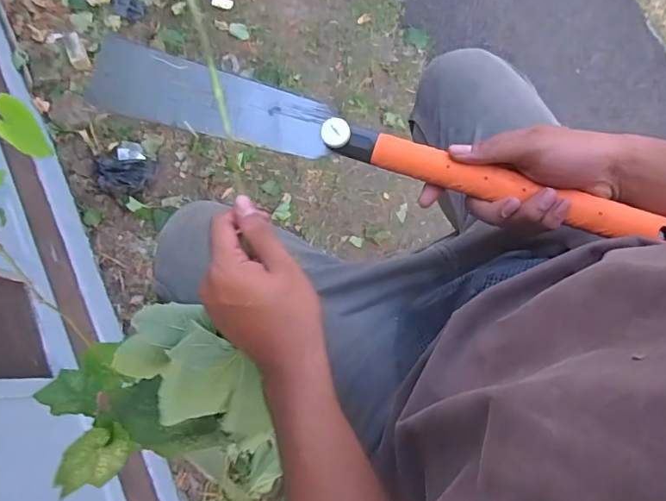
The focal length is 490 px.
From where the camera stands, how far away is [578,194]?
0.409 m

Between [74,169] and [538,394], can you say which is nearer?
[538,394]

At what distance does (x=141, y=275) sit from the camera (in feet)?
7.629

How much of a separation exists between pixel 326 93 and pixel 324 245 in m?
0.835

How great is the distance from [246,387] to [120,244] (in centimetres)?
208.4

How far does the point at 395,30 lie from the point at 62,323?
212.1cm

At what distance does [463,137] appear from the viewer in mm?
582

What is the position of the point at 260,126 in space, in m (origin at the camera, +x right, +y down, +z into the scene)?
(-0.068, -0.116, 0.463)

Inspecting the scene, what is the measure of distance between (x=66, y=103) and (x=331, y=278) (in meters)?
2.525

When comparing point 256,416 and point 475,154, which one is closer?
point 475,154

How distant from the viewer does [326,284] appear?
511mm

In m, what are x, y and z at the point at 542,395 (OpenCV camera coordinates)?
(0.092, 0.064, 0.216)

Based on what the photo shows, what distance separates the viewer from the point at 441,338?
38.7 centimetres

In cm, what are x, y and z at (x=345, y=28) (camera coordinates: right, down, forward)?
(6.7, -121.0, 268.3)

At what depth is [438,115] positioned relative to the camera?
609mm

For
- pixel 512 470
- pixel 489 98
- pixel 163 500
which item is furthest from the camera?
pixel 163 500

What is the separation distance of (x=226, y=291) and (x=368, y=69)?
7.958 feet

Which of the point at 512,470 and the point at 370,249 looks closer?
the point at 512,470

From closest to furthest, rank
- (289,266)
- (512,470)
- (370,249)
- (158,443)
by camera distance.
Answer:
(512,470)
(289,266)
(158,443)
(370,249)

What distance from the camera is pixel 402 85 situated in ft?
8.388

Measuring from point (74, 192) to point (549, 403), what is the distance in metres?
2.592

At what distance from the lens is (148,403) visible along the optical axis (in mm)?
637

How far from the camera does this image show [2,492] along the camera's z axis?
1.229 m
